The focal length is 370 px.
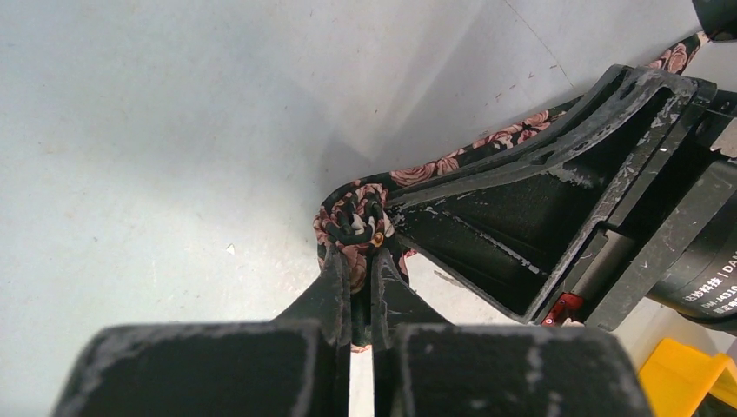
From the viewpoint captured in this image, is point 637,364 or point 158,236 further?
point 637,364

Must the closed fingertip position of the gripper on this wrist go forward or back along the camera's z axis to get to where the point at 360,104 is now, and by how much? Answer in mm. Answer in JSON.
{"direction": "forward", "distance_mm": 26}

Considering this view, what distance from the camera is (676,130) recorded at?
0.11 metres

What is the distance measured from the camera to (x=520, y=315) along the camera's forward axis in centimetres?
14.7

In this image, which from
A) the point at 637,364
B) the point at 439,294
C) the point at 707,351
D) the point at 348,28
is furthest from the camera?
the point at 707,351

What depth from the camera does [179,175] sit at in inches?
5.85

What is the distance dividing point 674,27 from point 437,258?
0.27m

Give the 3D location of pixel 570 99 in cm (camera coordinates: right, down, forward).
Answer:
(13.1, -7.2, 24.4)

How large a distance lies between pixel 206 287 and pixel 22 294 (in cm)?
6.3

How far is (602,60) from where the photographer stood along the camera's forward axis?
0.25 m

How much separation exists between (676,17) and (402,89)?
0.24 meters

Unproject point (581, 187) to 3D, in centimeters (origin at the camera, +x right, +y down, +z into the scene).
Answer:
(7.3, -0.8, 12.9)

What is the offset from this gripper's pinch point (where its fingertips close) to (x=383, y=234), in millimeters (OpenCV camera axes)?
(7, -8, -6)

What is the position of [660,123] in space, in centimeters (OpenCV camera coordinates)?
(8.3, -2.5, 10.7)

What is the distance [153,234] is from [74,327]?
0.05 metres

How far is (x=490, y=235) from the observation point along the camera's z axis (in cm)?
15.3

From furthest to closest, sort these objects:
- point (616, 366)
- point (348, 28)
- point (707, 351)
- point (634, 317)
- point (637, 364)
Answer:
1. point (707, 351)
2. point (637, 364)
3. point (634, 317)
4. point (348, 28)
5. point (616, 366)

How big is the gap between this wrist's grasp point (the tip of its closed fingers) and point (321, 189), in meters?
0.05

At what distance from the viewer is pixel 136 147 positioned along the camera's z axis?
0.455 ft

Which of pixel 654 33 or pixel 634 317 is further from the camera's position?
pixel 634 317

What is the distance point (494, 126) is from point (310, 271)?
134mm

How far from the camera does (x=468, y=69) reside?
198mm

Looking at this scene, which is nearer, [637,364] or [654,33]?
[654,33]

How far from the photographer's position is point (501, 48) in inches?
8.01

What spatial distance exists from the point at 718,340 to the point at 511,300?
0.68 metres

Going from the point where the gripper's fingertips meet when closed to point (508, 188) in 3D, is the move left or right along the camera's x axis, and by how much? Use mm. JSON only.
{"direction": "right", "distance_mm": 55}

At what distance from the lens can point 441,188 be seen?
157 millimetres
